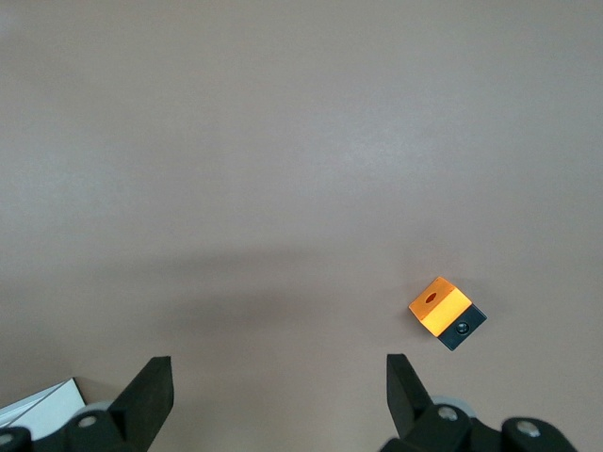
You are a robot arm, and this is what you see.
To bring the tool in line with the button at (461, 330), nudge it right.
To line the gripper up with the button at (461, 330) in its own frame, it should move 239 millimetres right and 129 millimetres down.
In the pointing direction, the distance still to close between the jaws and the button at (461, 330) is 341 millimetres.
